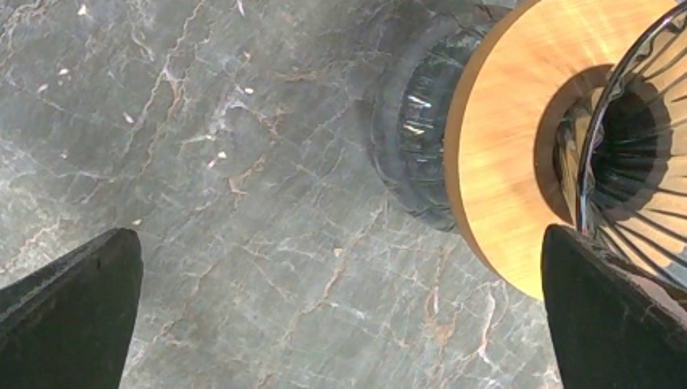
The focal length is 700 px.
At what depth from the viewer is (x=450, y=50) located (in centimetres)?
29.9

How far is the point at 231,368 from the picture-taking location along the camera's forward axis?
33.8 cm

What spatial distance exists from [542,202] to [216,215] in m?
0.148

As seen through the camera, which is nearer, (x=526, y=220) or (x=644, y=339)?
(x=644, y=339)

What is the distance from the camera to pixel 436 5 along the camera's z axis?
33.3 cm

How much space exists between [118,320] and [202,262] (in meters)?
0.189

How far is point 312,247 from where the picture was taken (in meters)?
0.339

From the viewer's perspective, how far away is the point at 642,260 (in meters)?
0.255

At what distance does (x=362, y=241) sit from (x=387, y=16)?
0.109m

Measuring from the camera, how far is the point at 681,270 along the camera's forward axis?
0.815ft

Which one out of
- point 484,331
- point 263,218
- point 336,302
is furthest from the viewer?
point 484,331

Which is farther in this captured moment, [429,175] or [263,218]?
[263,218]

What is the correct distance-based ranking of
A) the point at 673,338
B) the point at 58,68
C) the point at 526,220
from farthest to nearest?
1. the point at 58,68
2. the point at 526,220
3. the point at 673,338

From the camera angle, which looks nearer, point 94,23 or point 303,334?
point 94,23

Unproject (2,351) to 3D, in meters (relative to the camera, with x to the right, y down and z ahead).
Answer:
(-0.043, 0.020, 0.090)

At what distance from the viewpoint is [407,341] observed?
36.7cm

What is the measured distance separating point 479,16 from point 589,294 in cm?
21.9

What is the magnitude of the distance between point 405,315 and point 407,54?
0.135 m

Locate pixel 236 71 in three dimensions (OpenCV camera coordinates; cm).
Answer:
(-4.8, -5.5, 30.8)

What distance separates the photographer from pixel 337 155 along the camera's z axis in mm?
333

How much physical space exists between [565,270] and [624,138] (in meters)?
0.152

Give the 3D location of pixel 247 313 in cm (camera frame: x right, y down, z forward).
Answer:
(-4.5, 5.6, 33.5)

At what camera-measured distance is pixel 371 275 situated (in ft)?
1.157
